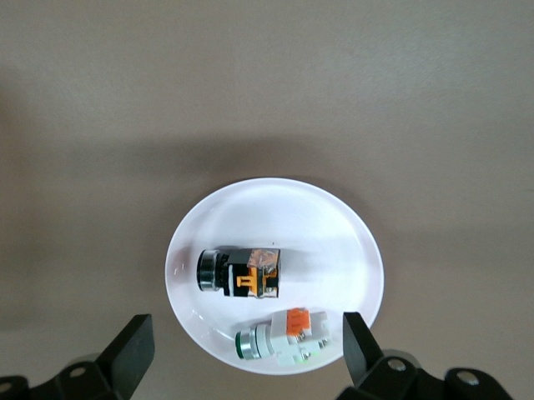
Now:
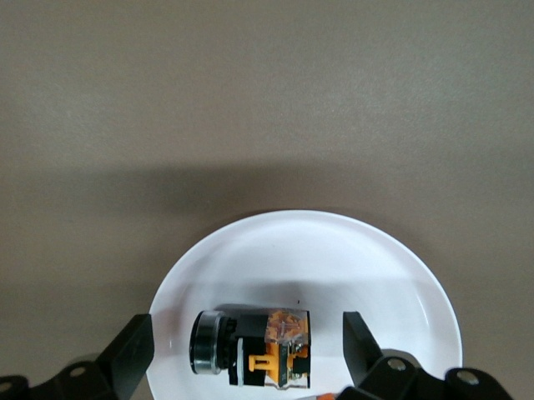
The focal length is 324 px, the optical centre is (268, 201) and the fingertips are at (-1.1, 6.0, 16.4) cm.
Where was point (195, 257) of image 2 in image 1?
[198, 212]
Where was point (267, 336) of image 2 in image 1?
[249, 263]
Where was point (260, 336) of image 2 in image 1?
[244, 263]
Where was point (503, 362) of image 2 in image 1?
[413, 279]
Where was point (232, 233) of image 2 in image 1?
[224, 195]
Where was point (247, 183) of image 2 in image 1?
[235, 158]
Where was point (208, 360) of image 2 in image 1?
[209, 281]
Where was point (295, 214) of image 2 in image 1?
[269, 180]
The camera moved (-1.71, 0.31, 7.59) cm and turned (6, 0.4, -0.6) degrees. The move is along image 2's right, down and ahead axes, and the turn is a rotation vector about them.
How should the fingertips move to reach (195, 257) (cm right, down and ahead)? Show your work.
Same point in image 1: (198, 212)
Lens distortion: small, but the shift is too small to rely on once the turn is undone
Depth by eye ≈ 19.0 cm
Right of the camera = (x − centre x) × depth / focal length = (195 − 268) × 19.0 / 324 = -4.3 cm
Down from the camera = (y − centre y) × depth / focal length = (257 − 201) × 19.0 / 324 = 3.3 cm
From the fingertips = (right, down, depth) − fingertips = (-4.3, 3.3, 19.0) − (-1.1, 6.0, 16.4) = (-3.2, -2.7, 2.6) cm
If I closed now, would that point be between the fingertips? no
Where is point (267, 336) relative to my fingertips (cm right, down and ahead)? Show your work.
Same point in image 1: (249, 263)
Lens distortion: small
Corrected for the turn = (249, 263) rotated by (-6, -0.4, 0.6) degrees = (245, 299)
Parallax in y = 299 − 336 = -37 px
Pixels from centre = 299 − 201 = 98 px
Depth = (focal length × move down − pixels from centre × move ahead) / parallax = (324 × 0.31 − 98 × 7.59) / (-37) = (100.44 − 743.82) / (-37) = -643.38 / (-37) = 17.4 cm
Right of the camera = (x − centre x) × depth / focal length = (267 − 268) × 17.4 / 324 = -0.1 cm
Down from the camera = (y − centre y) × depth / focal length = (336 − 201) × 17.4 / 324 = 7.2 cm
From the fingertips = (right, down, depth) − fingertips = (-0.1, 7.2, 17.4) − (-1.1, 6.0, 16.4) = (1.0, 1.2, 1.0) cm
If I closed now, would that point be between the fingertips? maybe
